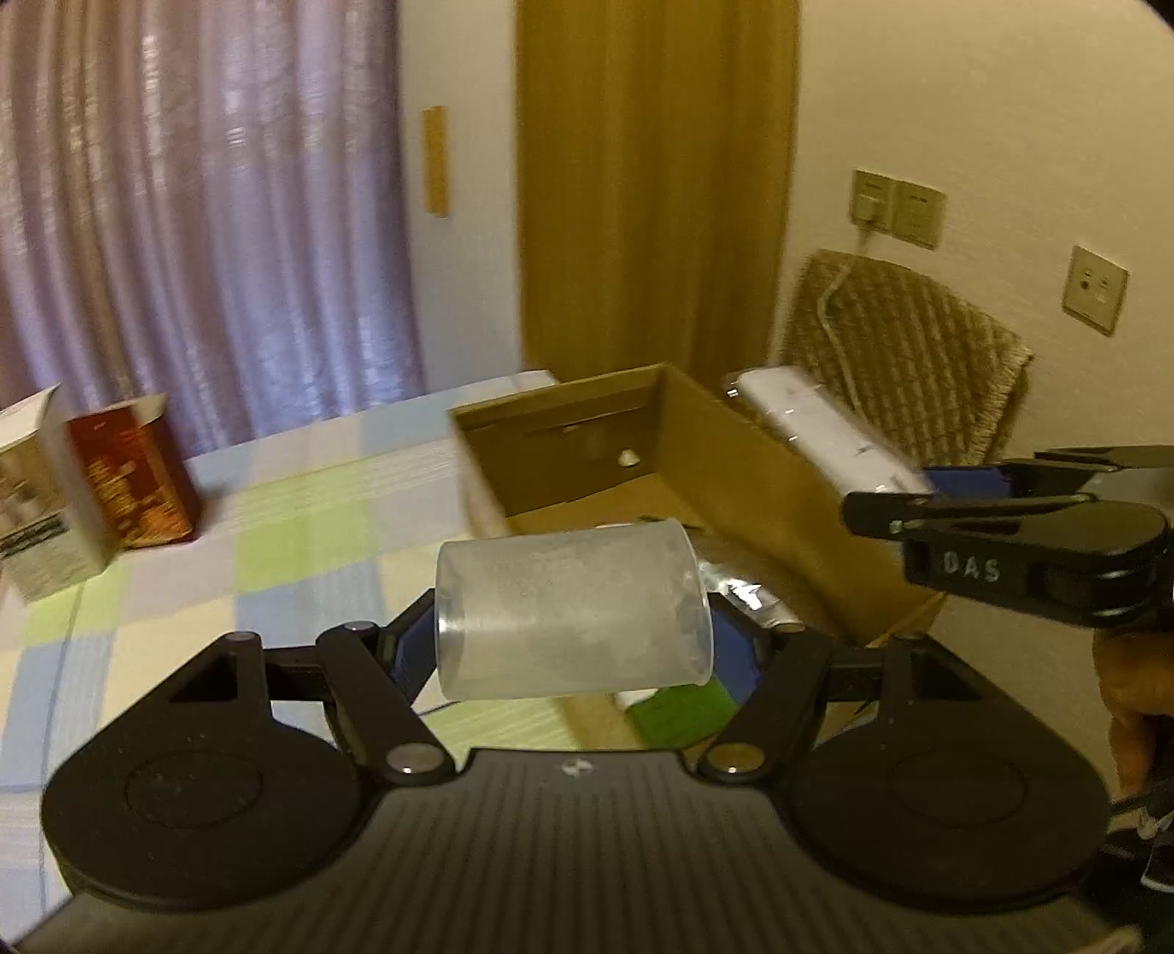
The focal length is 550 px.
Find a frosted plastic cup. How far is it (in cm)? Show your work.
Pixel: (577, 613)
Edges: (438, 626), (707, 600)
Apparent span = √((707 - 438)² + (626 - 600)²) = 270 px
Real span ≈ 6.6 cm
Depth = focal length · real span / apparent span = 550 · 6.6 / 270 = 13.4 cm
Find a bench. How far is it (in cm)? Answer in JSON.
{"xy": [221, 558], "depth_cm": 45.7}
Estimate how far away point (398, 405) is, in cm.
70.5
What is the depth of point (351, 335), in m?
1.423
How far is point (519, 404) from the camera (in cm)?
45.6
